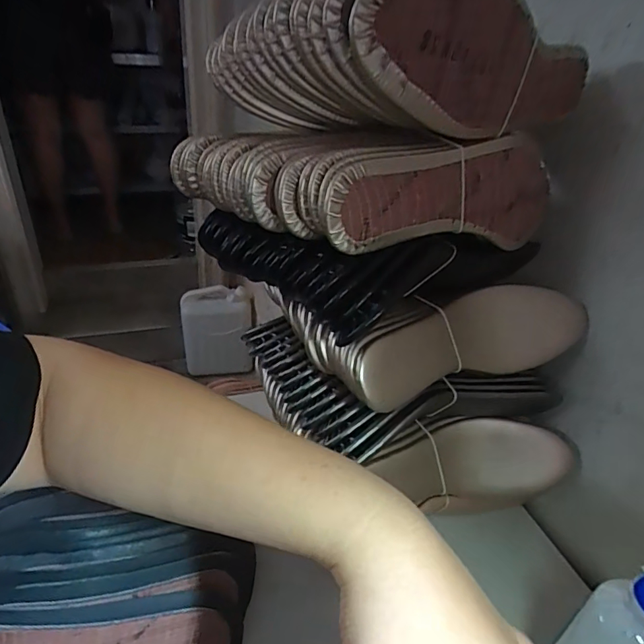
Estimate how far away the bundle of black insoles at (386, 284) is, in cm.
41.8
